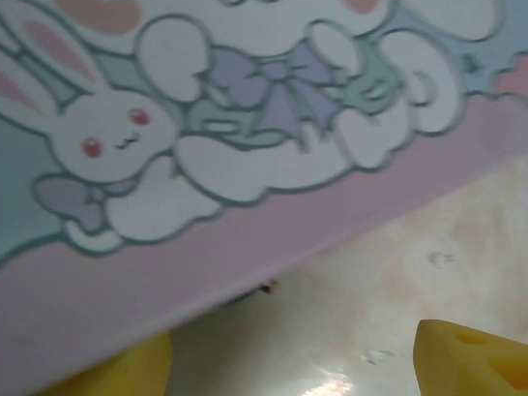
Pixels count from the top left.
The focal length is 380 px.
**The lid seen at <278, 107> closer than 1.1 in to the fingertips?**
No

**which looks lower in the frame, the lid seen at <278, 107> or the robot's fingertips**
The robot's fingertips

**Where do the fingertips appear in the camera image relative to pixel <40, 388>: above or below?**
Above

